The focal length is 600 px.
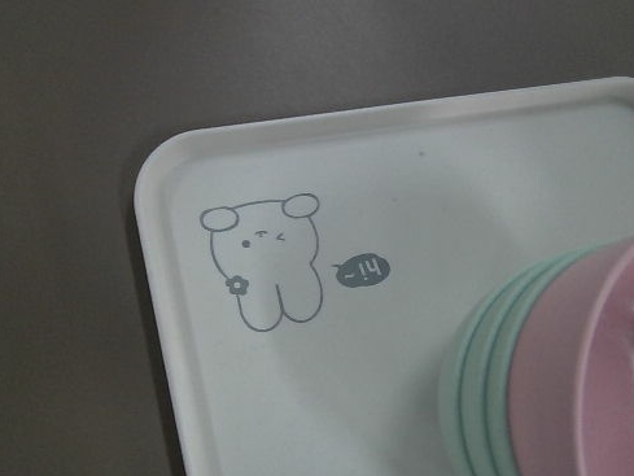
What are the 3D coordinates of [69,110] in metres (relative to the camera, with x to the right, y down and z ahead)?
(-0.119, -0.061, 0.285)

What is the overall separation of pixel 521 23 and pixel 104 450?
0.32 meters

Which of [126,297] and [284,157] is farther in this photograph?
[284,157]

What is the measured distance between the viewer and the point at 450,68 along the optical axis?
342 mm

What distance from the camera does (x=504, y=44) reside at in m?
0.35

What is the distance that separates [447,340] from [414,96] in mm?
132

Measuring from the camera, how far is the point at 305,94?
317 mm

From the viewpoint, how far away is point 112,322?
27.0 cm

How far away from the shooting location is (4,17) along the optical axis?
287 mm

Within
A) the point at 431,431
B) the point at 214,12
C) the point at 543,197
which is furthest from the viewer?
the point at 543,197

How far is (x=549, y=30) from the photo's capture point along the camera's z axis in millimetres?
363

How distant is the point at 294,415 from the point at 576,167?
208mm

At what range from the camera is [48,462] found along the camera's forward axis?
0.25 m

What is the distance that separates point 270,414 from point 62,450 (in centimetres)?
9.2

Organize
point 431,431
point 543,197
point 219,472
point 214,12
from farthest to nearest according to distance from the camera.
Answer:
point 543,197 > point 214,12 > point 431,431 > point 219,472

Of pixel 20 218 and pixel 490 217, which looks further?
pixel 490 217

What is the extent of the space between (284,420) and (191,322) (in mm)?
63

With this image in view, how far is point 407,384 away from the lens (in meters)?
0.30

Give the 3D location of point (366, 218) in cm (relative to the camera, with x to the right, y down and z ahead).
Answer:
(2.5, -1.0, 31.0)

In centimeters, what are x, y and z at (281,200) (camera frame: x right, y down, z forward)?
(-1.8, -1.9, 30.1)

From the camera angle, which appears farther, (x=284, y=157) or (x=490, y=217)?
(x=490, y=217)

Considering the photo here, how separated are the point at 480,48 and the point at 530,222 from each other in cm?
10.3

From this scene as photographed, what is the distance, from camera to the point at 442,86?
1.109ft
